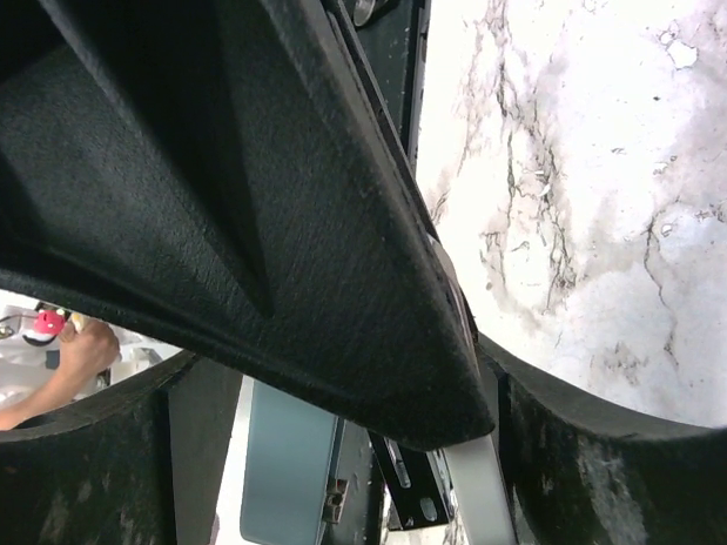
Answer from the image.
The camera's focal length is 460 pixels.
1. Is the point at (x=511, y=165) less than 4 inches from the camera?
no
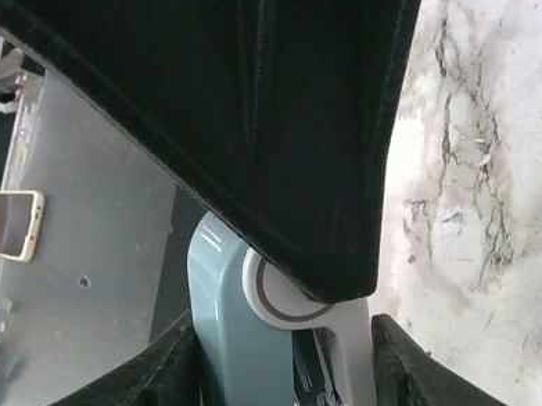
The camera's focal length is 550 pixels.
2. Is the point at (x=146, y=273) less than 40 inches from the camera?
yes
